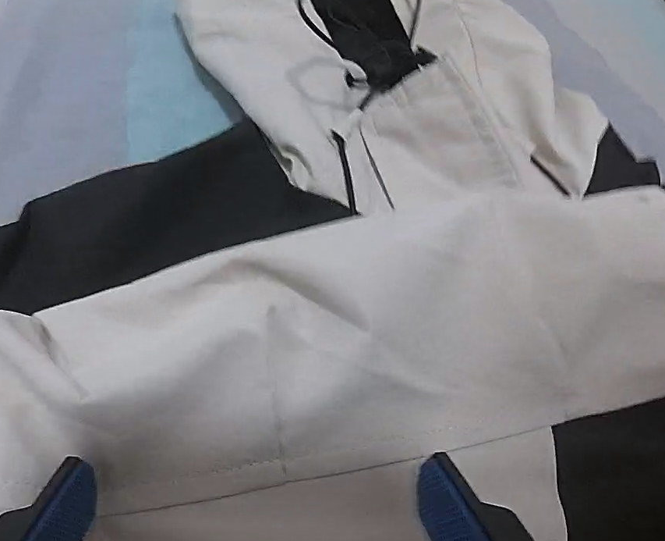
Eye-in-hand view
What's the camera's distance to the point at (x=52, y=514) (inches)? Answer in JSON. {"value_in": 3.0}
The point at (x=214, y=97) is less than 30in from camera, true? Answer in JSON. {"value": true}
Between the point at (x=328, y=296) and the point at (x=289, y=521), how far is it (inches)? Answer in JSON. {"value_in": 2.5}
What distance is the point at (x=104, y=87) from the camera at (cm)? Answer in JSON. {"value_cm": 30.5}
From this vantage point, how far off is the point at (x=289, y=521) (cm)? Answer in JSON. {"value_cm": 11.9}
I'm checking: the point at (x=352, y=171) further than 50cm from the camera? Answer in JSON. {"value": false}
